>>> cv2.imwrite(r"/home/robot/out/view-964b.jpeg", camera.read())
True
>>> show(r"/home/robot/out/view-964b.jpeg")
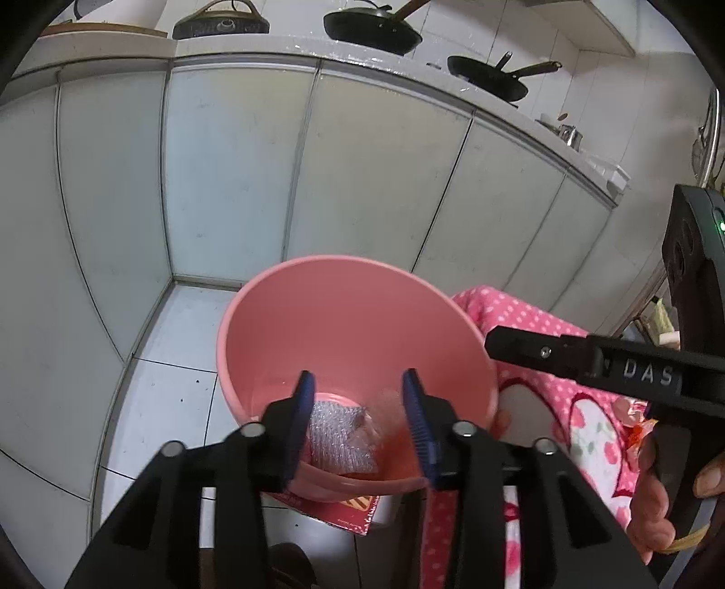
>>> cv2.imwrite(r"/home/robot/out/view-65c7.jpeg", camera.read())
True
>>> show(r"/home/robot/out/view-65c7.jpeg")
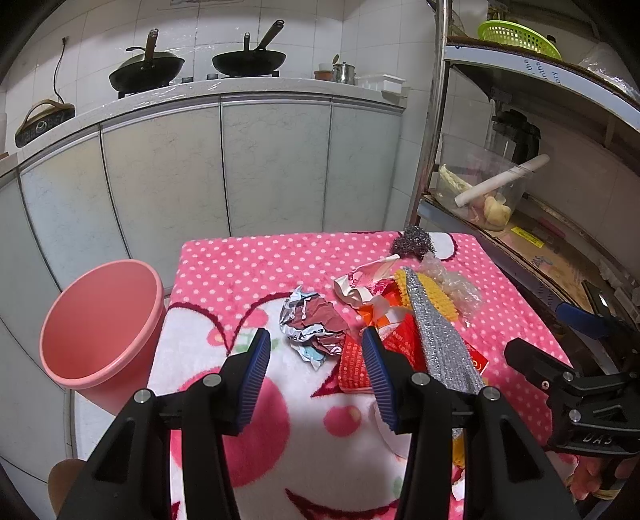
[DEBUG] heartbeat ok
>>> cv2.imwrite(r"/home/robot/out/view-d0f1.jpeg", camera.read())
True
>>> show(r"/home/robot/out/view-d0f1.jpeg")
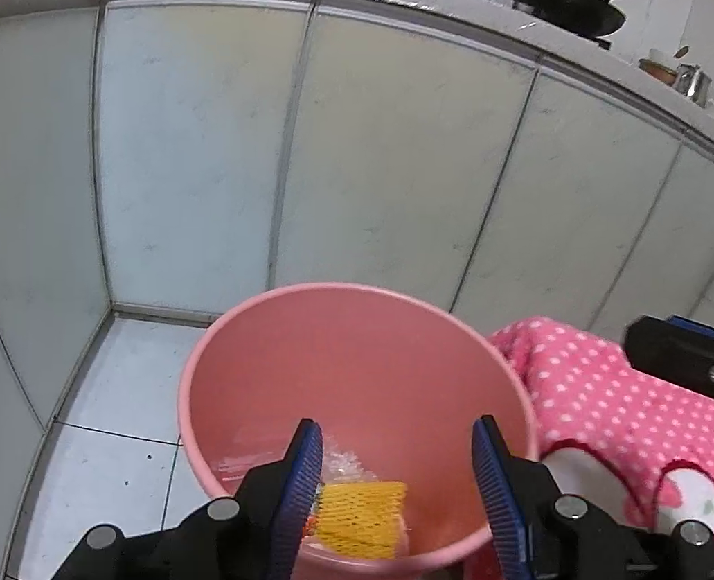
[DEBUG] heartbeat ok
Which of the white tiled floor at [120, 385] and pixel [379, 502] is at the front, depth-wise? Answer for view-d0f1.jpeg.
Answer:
Pixel [379, 502].
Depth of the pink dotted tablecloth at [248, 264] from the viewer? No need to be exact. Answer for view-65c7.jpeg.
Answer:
13 inches.
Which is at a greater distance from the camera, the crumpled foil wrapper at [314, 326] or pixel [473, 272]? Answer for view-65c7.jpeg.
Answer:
Pixel [473, 272].
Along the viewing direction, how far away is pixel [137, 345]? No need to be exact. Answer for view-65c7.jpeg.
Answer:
8 inches.
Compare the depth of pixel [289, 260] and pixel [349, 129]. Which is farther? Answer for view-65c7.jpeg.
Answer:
Pixel [349, 129].
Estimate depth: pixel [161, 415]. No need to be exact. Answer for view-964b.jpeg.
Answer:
20 inches.
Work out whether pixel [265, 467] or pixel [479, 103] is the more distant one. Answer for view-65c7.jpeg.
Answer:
Pixel [479, 103].
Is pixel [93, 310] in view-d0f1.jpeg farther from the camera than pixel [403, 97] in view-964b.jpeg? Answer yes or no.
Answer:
Yes.
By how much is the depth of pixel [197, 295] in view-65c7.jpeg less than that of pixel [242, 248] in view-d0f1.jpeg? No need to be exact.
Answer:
22 inches.
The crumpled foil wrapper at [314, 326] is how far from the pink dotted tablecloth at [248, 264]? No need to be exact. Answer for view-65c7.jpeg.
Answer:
6 inches.
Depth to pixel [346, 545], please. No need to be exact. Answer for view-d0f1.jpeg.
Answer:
13 inches.
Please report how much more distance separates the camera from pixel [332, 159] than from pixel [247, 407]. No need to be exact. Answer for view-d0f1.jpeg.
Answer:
16 inches.
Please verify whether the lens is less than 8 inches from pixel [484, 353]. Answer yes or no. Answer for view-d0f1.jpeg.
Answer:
No.
